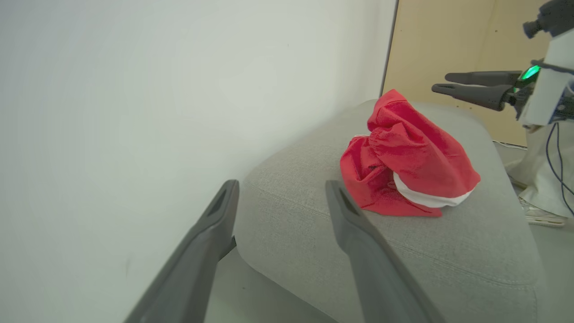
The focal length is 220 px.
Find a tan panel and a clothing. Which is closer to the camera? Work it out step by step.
Tan panel: pixel (448, 40), depth: about 130.6 cm
Clothing: pixel (404, 152), depth: about 28.8 cm
Compare the depths: 28.8 < 130.6
Answer: clothing
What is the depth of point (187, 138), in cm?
45.5
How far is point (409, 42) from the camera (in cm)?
143.0
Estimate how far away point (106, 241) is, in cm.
37.5
